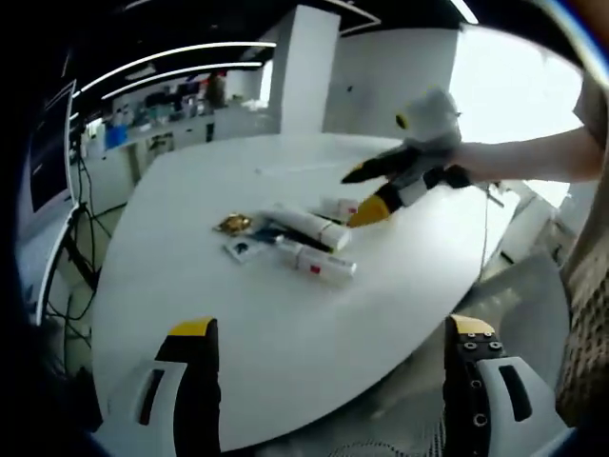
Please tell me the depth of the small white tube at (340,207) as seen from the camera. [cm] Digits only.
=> 41.7
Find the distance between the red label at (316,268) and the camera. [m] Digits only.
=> 0.282
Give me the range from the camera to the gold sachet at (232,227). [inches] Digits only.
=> 13.9
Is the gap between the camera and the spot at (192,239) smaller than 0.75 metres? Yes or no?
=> yes
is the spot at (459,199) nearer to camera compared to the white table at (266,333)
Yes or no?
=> no
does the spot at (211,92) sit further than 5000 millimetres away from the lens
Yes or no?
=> no
